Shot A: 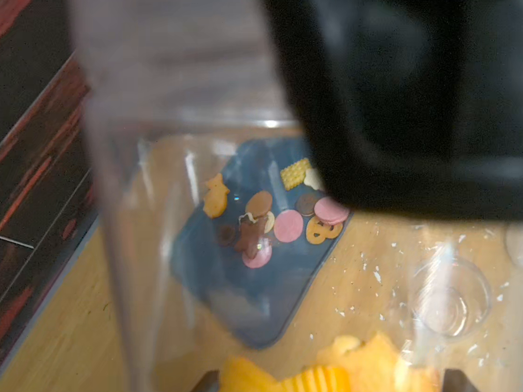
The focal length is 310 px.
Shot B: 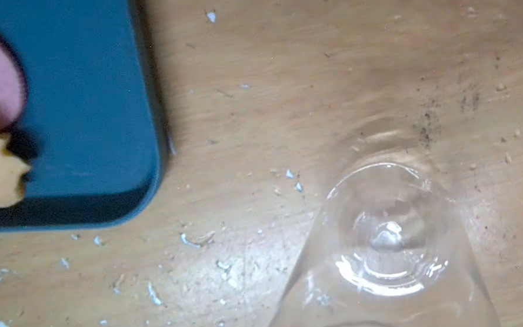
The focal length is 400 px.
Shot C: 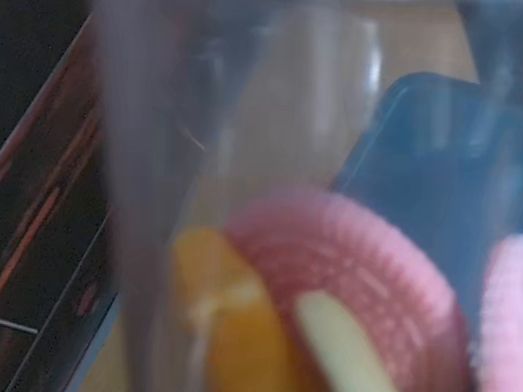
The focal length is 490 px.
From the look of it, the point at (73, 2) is 52.3 cm from the camera.
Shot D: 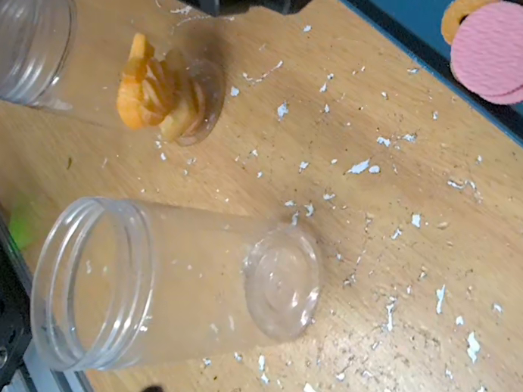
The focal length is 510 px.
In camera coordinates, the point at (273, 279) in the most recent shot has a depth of 27.3 cm.
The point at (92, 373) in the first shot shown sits 46.2 cm from the camera.
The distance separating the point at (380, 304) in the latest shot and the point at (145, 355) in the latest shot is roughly 11.1 cm.
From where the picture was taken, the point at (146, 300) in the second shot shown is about 23.6 cm away.
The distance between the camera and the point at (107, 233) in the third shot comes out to 57.7 cm.
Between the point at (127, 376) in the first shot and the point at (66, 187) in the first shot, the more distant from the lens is the point at (66, 187) in the first shot.
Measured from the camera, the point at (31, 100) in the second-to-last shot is 50.9 cm away.
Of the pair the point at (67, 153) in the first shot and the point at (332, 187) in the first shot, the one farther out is the point at (67, 153) in the first shot.
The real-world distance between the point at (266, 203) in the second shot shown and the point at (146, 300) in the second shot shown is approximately 8.7 cm.
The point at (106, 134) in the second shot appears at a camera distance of 20.8 cm.
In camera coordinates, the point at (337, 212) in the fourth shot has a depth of 28.8 cm.
